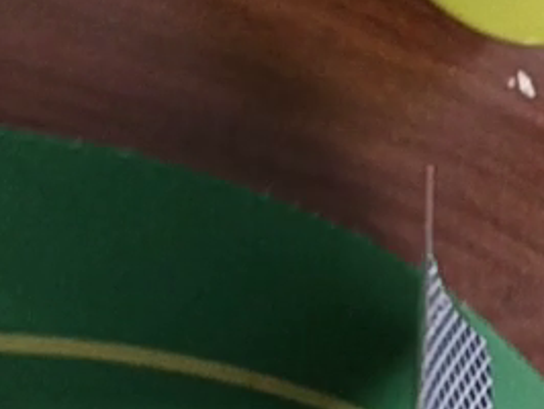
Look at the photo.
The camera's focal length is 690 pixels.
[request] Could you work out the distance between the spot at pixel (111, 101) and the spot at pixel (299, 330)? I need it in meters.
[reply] I'd say 0.059 m.
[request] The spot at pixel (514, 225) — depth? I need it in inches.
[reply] It's about 7.0 in away.
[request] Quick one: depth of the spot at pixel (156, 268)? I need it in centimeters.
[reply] Around 12.5 cm.
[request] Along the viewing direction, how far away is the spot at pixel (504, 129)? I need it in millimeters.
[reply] Around 180 mm.
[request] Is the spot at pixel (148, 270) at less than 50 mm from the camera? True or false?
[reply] false
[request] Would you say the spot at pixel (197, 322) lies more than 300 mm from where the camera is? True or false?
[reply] false
